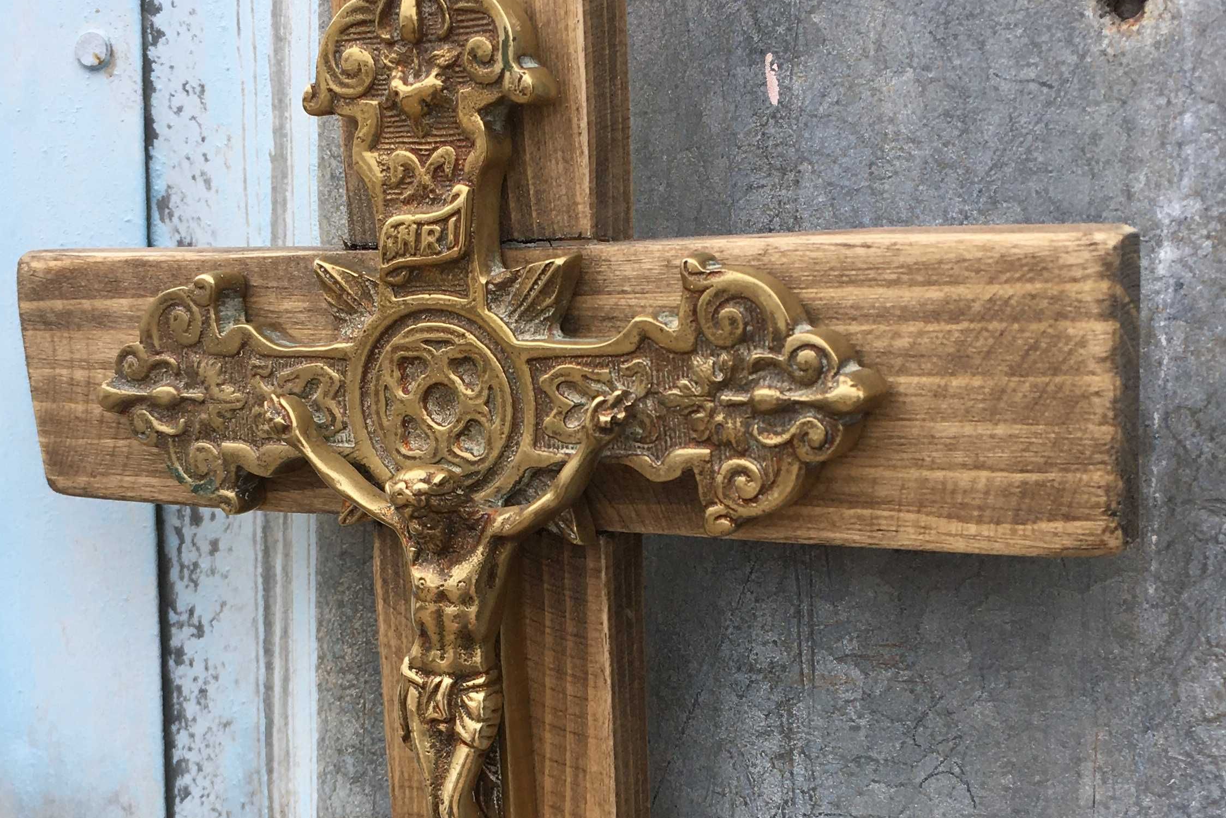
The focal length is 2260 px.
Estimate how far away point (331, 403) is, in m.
0.546
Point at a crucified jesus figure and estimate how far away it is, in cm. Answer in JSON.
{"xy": [455, 641], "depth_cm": 52.7}
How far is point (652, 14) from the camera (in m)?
0.558
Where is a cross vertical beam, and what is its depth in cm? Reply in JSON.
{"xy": [585, 734], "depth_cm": 53.5}
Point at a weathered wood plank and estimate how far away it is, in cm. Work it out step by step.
Pixel: (902, 306)
Edges: (31, 350), (1131, 395)
Size in pixels = sqrt((1131 - 31)**2 + (395 - 350)**2) = 1101 px
Physical size ~ 23.1 cm
Depth = focal length * physical size / size in pixels = 2260 * 23.1 / 1101 = 47.4 cm
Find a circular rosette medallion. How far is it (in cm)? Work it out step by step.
Pixel: (440, 397)
Edges: (400, 329), (482, 469)
Size in pixels = sqrt((482 - 400)**2 + (469 - 329)**2) = 162 px
Physical size ~ 3.8 cm
Depth = focal length * physical size / size in pixels = 2260 * 3.8 / 162 = 53.0 cm
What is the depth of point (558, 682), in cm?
53.7
